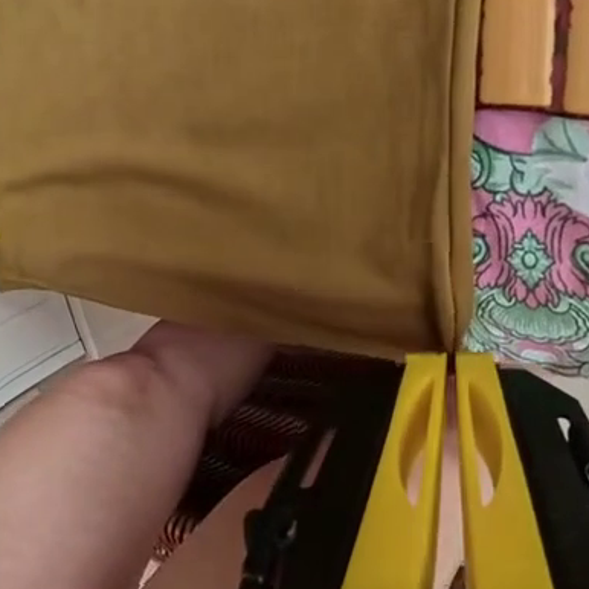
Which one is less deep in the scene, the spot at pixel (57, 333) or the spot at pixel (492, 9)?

spot at pixel (492, 9)

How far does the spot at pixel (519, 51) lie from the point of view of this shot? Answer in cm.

11.2

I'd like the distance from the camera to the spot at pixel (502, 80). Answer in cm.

11.8

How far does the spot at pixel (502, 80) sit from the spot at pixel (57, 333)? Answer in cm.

195.2

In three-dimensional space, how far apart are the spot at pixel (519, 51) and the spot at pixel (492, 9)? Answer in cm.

1.7

